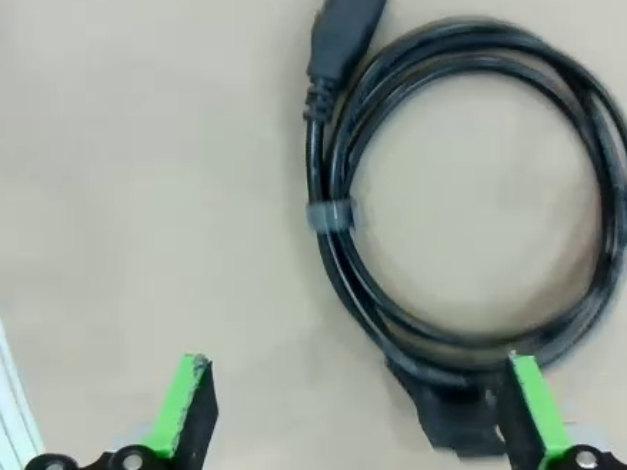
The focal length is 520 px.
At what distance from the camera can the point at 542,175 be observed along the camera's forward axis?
21.1 cm

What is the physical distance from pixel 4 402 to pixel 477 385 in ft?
1.408

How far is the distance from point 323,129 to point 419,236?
61 mm

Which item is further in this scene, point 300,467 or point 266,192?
point 300,467

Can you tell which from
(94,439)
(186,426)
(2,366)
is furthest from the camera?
(2,366)

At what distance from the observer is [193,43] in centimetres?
20.7

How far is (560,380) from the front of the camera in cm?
22.9

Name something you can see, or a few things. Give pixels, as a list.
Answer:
- coiled cable (334,216)

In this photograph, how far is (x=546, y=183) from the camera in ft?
0.694

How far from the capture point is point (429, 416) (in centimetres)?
21.4

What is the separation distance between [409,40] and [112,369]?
0.674 ft

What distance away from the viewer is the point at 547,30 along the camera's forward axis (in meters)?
0.198

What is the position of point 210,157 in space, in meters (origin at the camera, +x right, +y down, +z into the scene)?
(-0.044, -0.033, 0.217)

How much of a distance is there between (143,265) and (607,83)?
229 mm

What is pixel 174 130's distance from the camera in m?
0.215

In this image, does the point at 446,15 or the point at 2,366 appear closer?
the point at 446,15

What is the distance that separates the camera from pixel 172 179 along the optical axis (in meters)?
0.219

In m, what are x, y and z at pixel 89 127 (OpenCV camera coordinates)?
(-0.102, -0.049, 0.217)
